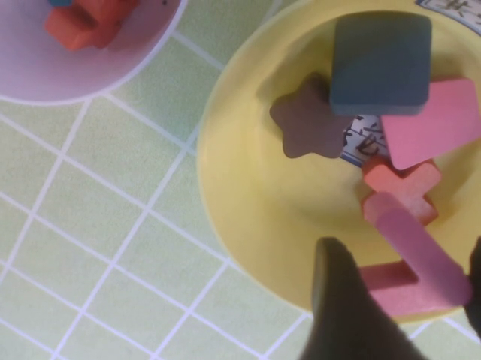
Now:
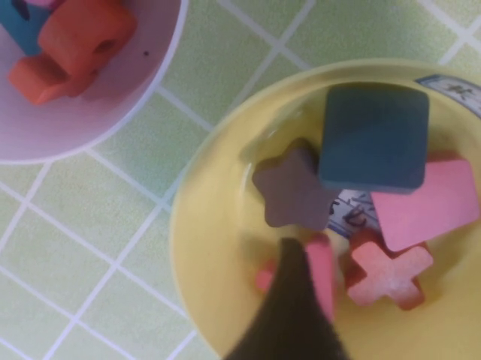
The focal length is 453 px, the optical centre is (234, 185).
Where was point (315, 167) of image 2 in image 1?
[327, 98]
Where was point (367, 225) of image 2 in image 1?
[379, 153]
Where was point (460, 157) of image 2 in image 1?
[462, 77]
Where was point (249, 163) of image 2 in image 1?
[266, 102]
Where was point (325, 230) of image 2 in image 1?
[340, 160]
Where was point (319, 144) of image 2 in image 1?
[329, 74]
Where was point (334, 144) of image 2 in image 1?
[344, 71]
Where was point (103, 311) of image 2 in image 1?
[138, 254]
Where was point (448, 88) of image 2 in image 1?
[446, 6]
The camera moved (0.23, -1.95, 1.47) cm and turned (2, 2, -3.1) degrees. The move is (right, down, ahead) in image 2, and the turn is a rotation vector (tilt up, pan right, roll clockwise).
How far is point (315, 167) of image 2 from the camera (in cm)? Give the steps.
Same point in image 1: (327, 98)
Lens distortion: small
Without the rotation = (327, 98) rotated by (-2, -2, 3.1) degrees = (314, 119)
Shift in y = 119 − 167 = -48 px
Pixels from centre = 119 − 185 = -66 px
Depth = (focal length × move down − pixels from centre × move ahead) / shift = (453 × (-1.95) − (-66) × 1.47) / (-48) = (-883.35 − (-97.02)) / (-48) = -786.33 / (-48) = 16.4 cm
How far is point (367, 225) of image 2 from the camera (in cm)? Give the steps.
Same point in image 1: (379, 153)
Lens distortion: small
Without the rotation = (379, 153) rotated by (-2, -2, 3.1) degrees = (363, 176)
Shift in y = 176 − 225 = -49 px
Pixels from centre = 176 − 185 = -9 px
Depth = (focal length × move down − pixels from centre × move ahead) / shift = (453 × (-1.95) − (-9) × 1.47) / (-49) = (-883.35 − (-13.23)) / (-49) = -870.12 / (-49) = 17.8 cm
